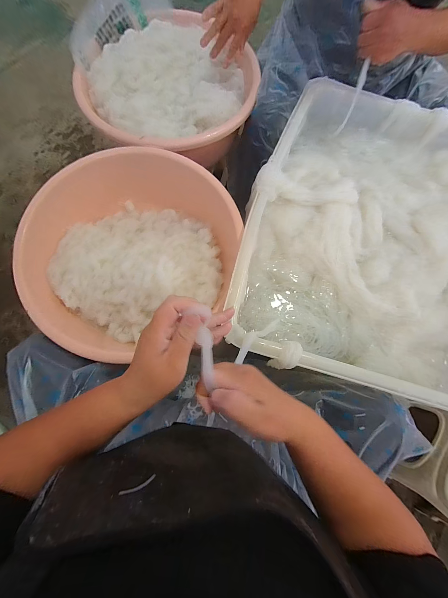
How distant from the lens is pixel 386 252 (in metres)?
0.53

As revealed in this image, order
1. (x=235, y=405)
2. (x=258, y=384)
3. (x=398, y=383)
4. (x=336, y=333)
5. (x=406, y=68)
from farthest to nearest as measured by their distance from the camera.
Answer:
(x=406, y=68), (x=336, y=333), (x=398, y=383), (x=258, y=384), (x=235, y=405)

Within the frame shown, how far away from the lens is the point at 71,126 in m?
1.08

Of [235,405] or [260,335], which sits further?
[260,335]

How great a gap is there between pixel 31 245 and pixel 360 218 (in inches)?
28.58

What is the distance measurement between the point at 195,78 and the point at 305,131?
1.093ft

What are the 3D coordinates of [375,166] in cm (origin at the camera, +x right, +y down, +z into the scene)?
(37.9, -33.1, 59.9)

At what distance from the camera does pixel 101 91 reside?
0.61 metres

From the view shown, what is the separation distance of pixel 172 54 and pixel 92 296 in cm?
65.4

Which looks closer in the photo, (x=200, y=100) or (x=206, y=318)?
(x=206, y=318)

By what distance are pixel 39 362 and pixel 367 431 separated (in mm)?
576

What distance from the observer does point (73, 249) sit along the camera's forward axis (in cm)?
52.8

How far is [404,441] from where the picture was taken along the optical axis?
1.331 feet

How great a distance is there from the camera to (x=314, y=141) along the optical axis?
2.034 ft

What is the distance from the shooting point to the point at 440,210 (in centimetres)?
53.5

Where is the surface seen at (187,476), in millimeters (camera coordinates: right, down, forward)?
(-33, 159, 214)

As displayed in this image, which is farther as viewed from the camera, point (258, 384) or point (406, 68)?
point (406, 68)

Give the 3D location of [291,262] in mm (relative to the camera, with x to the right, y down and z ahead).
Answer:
(151, -82, 530)

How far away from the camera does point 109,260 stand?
0.53m

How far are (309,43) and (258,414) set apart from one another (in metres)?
0.87

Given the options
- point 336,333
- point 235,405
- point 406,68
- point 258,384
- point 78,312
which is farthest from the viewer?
point 406,68

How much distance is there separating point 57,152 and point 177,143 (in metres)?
0.80

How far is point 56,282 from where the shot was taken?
531mm
